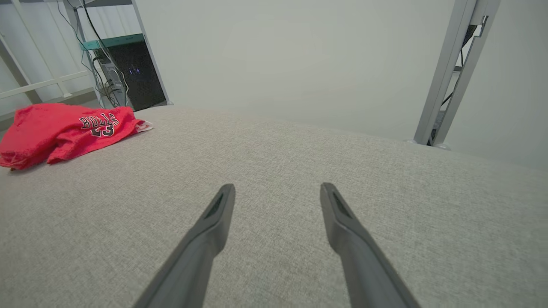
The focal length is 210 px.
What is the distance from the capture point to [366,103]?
1.742 feet

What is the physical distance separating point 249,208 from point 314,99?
49.6 cm

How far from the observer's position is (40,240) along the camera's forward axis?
17.5cm

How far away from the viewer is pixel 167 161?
0.844ft

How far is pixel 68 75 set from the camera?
6.194 feet

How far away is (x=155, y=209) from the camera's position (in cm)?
19.0

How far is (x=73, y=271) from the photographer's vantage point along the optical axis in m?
0.148

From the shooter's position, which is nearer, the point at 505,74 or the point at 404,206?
the point at 404,206

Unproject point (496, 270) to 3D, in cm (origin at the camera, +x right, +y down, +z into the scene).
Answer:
(13.8, 6.2, 12.3)

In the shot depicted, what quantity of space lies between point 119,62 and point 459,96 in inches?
71.35

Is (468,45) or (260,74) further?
(260,74)

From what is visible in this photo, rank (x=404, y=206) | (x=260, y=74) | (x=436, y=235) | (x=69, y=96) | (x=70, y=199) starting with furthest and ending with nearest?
(x=69, y=96), (x=260, y=74), (x=70, y=199), (x=404, y=206), (x=436, y=235)

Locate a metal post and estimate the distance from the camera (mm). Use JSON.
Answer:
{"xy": [450, 72], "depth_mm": 424}

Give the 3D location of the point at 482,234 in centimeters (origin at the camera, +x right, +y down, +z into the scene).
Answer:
(15.0, 4.5, 14.5)

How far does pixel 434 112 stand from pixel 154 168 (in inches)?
22.53

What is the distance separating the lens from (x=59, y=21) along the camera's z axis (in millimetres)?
1696

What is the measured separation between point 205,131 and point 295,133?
0.142 metres

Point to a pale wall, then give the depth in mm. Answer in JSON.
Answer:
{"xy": [278, 56], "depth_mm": 584}

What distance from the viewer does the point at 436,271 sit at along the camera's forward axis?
126mm
